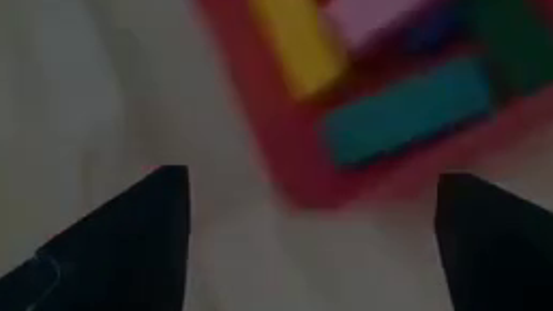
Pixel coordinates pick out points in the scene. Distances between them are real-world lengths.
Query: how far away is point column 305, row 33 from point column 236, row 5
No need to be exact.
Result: 4 centimeters
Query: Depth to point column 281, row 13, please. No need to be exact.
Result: 32 centimeters
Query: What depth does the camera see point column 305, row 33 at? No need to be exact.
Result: 31 centimeters
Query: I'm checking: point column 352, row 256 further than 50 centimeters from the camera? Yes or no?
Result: no
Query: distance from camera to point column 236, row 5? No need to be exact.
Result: 32 centimeters
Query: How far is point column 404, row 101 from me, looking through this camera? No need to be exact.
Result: 29 centimeters
